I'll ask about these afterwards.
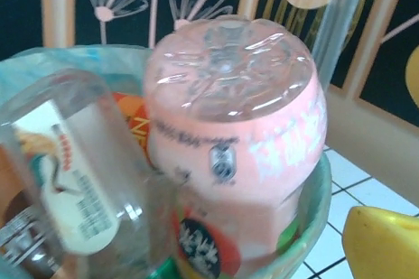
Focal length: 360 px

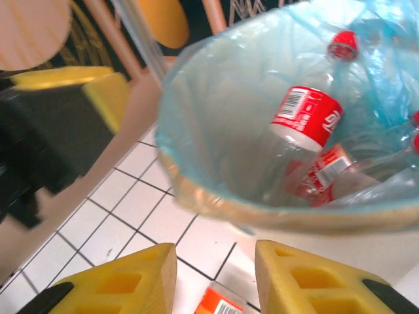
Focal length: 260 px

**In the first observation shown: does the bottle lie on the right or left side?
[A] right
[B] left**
[B] left

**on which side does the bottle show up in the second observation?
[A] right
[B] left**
[A] right

